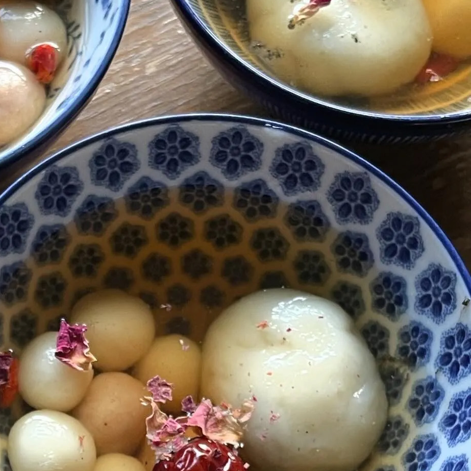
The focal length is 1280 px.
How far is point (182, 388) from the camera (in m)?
0.264
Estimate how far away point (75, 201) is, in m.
0.257
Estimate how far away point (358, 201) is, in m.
0.251
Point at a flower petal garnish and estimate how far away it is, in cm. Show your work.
Location: (73, 346)
Edge pixels: (62, 319), (83, 370)
Span in the image = √((83 − 62)² + (370 − 319)²) = 55 px
Real span ≈ 1.1 cm
Depth = focal length × real span / span in the image = 1280 × 1.1 / 55 = 25.6 cm
